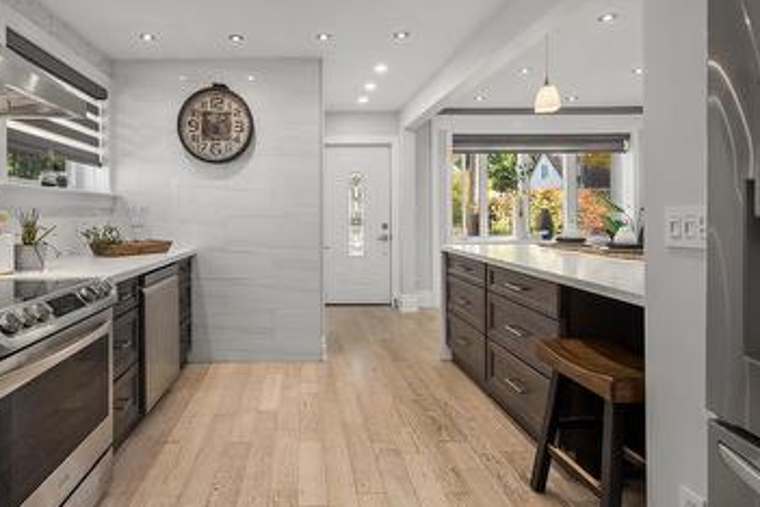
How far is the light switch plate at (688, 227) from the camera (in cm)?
145.5
